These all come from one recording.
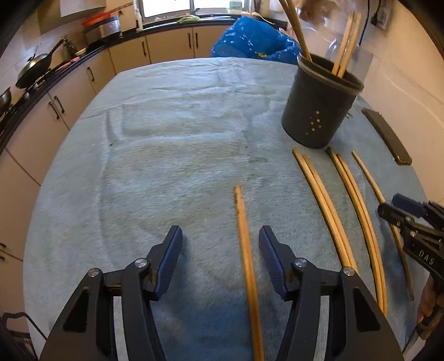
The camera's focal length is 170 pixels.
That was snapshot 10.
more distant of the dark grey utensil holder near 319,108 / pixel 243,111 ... pixel 243,111
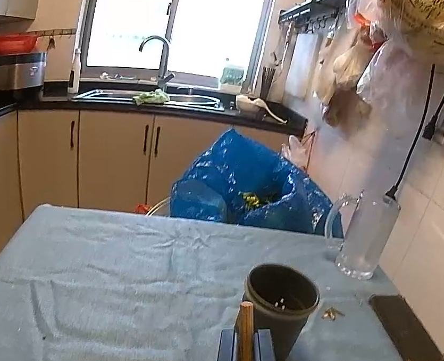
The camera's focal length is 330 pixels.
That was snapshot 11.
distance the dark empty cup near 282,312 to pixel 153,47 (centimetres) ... 202.3
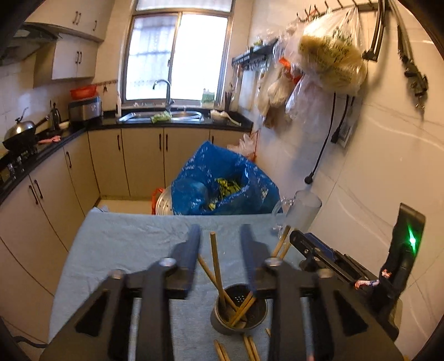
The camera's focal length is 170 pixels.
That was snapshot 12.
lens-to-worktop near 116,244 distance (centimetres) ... 35.9
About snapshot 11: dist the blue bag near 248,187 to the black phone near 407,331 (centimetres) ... 59.6
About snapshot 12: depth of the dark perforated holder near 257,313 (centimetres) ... 21.3
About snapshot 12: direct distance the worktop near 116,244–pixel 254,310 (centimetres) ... 35.3
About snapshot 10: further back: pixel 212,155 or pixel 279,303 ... pixel 212,155
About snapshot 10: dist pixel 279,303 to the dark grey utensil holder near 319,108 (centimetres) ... 18.4
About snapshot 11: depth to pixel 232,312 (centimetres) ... 41.5
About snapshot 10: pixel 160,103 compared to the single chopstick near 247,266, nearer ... single chopstick near 247,266
